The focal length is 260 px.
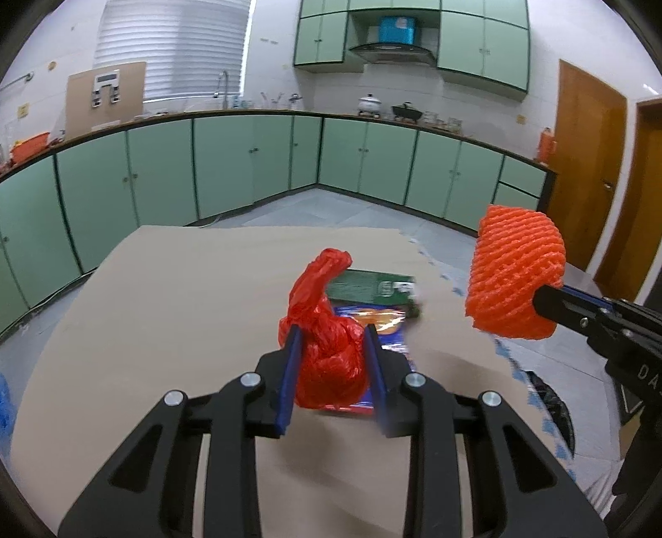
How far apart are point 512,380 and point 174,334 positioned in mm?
356

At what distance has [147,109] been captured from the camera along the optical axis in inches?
43.55

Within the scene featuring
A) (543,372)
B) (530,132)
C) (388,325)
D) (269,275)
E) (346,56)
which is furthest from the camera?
(346,56)

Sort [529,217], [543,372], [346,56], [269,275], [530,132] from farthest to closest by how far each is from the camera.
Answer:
[346,56] → [530,132] → [543,372] → [269,275] → [529,217]

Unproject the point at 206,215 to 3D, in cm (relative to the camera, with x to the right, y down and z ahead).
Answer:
(-85.0, -36.4, 158.5)

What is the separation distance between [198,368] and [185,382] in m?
0.019

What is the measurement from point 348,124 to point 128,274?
2278 mm

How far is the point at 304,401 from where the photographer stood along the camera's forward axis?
11.5 centimetres

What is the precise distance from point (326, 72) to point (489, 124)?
1.875 metres

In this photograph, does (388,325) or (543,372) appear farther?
(543,372)

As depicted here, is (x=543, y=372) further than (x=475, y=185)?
No

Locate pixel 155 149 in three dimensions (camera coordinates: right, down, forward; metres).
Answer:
(-0.976, -0.667, 1.071)

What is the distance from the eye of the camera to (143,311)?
9.57 inches

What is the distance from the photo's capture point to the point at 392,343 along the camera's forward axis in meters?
0.230

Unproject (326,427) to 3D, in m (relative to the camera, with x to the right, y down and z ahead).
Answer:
(-0.003, 0.120, 0.169)

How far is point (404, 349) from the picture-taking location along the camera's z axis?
0.224 m

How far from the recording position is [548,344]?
900 mm

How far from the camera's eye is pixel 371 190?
2272mm

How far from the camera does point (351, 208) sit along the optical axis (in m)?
2.112

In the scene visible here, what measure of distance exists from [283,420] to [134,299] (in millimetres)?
302

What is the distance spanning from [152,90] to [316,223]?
166.2 centimetres

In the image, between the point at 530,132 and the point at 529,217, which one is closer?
the point at 529,217

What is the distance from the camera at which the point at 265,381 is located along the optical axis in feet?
0.261
